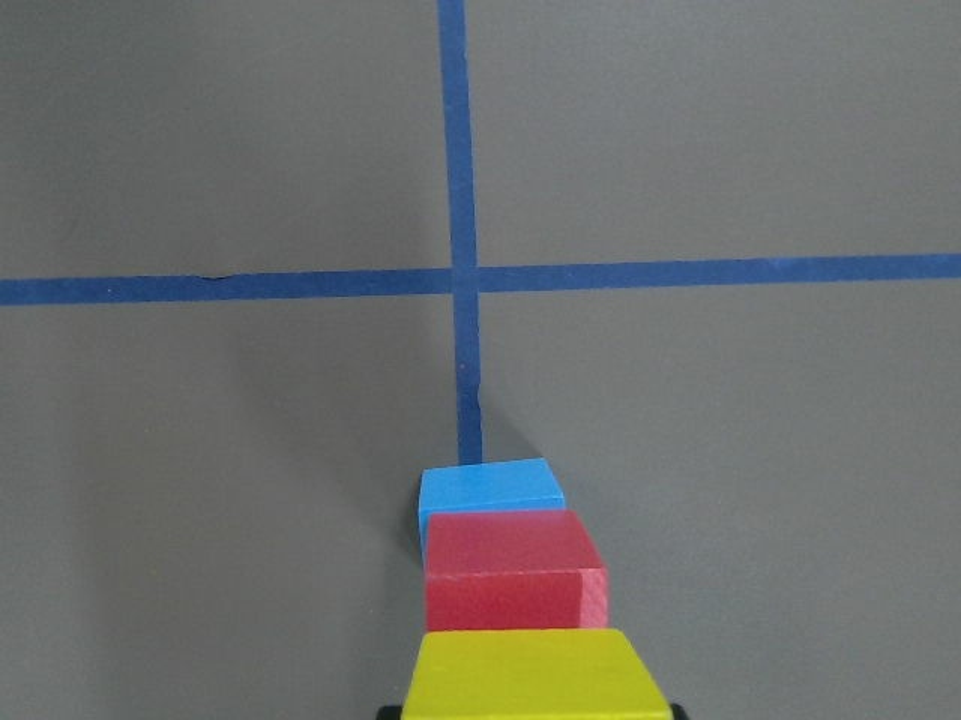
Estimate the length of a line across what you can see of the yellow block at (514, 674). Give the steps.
Actual size ≈ 5.0 cm
Opposite edges: (415, 674), (649, 674)
Apparent size = 649 - 415 = 234 px
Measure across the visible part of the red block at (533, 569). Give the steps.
Actual size ≈ 4.9 cm
Opposite edges: (425, 571), (604, 568)
Apparent size = √((604 - 425)² + (571 - 568)²) = 179 px
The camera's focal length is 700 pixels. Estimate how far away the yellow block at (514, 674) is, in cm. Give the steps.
Depth = focal length · actual size / apparent size = 700 · 5.0 / 234 = 15.0 cm
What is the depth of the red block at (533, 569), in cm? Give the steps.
Depth = focal length · actual size / apparent size = 700 · 4.9 / 179 = 19.2 cm
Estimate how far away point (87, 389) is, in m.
0.273
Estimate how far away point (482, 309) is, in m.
0.275
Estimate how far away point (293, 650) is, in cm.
29.0
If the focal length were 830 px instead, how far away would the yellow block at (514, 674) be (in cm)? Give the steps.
Depth = focal length · actual size / apparent size = 830 · 5.0 / 234 = 17.7 cm
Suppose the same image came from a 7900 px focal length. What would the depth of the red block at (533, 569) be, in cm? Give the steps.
Depth = focal length · actual size / apparent size = 7900 · 4.9 / 179 = 216.3 cm
